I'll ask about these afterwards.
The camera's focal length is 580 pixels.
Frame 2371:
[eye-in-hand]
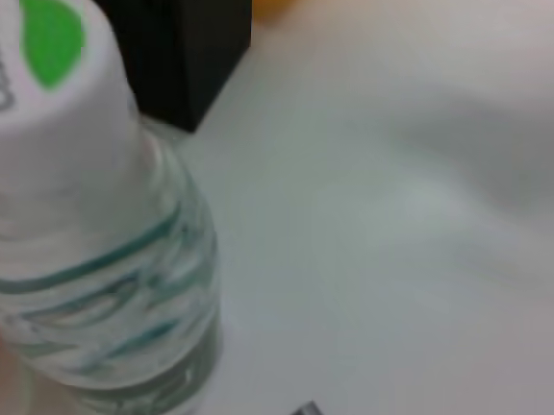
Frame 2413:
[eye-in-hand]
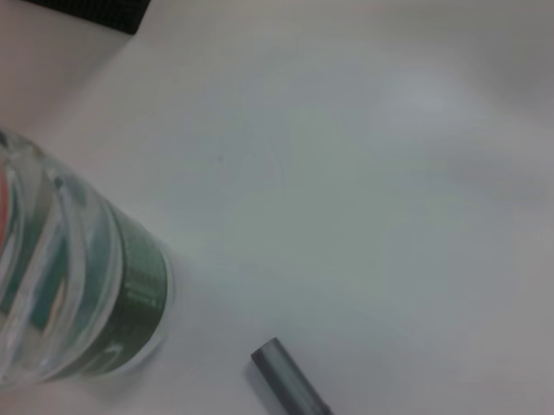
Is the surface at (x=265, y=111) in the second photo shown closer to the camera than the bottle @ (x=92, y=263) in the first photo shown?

No.

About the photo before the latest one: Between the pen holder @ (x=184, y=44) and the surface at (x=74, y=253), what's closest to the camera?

The surface at (x=74, y=253).

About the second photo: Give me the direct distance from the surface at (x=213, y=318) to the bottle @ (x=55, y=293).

113 millimeters.

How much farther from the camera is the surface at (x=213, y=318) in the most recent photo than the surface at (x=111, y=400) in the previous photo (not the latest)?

55 millimeters.

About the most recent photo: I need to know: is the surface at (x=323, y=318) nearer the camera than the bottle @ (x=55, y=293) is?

No.

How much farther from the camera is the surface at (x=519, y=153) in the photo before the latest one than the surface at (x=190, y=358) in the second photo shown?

81 millimeters.

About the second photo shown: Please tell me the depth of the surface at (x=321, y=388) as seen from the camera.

219 millimeters.

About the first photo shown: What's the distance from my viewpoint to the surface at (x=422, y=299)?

260 millimeters.

